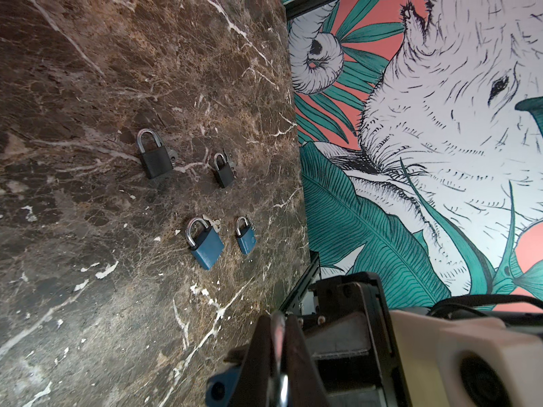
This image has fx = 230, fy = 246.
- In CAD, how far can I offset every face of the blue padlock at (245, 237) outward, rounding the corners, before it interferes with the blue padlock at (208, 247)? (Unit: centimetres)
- about 5 cm
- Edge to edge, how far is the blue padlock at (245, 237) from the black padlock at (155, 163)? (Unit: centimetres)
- about 15 cm
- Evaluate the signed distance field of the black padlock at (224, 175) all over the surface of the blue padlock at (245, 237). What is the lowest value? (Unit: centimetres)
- about 7 cm
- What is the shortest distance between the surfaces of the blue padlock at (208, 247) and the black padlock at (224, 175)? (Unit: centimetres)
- about 6 cm
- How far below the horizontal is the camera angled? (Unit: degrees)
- about 29°
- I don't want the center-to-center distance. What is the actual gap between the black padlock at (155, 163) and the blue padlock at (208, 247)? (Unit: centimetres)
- about 6 cm
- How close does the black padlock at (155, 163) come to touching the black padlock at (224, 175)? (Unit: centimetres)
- about 8 cm
